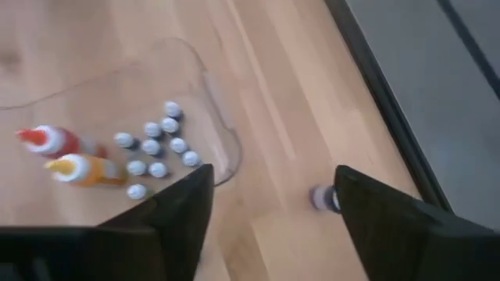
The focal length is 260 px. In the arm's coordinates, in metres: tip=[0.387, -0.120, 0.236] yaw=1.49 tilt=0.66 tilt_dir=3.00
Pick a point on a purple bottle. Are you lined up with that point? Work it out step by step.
Purple bottle: pixel (323, 197)
Spot straight below the gripper: (249, 208)
Offset right in the image ~ 0.092 m
Offset up in the image ~ 0.011 m
Image right, in the arm's axes = (cos(yaw), sin(yaw)) = (cos(1.49), sin(1.49)) = (0.081, 0.997)
Image up, in the arm's axes = (-sin(yaw), cos(yaw)) = (-0.997, 0.081)
Move = offset right * image right + offset up * image up = 0.092 * (0.081, 0.997) + 0.011 * (-0.997, 0.081) = (-0.004, 0.093) m
Goal = tip + move = (0.387, -0.120) + (-0.004, 0.093) = (0.383, -0.027) m
Length of the move = sqrt((-0.004)**2 + 0.093**2) = 0.093 m
Lined up (within 0.02 m)? 0.093 >= 0.02, so no
